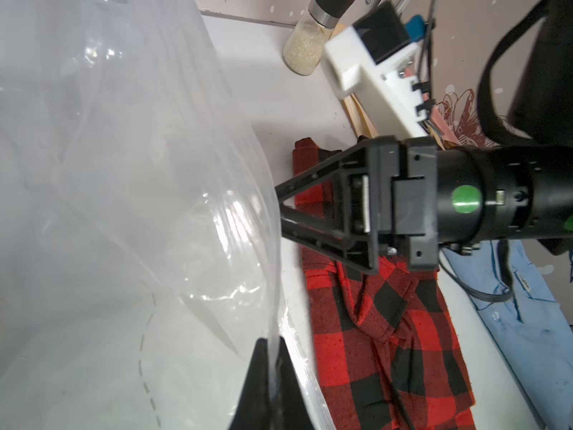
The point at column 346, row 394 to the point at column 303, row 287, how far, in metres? 0.099 metres.
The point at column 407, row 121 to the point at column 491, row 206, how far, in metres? 0.060 metres.
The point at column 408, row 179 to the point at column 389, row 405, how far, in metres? 0.236 metres.
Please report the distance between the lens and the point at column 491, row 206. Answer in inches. 5.1 inches.
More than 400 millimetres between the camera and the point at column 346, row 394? Nope.
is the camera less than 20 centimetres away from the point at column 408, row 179 Yep.
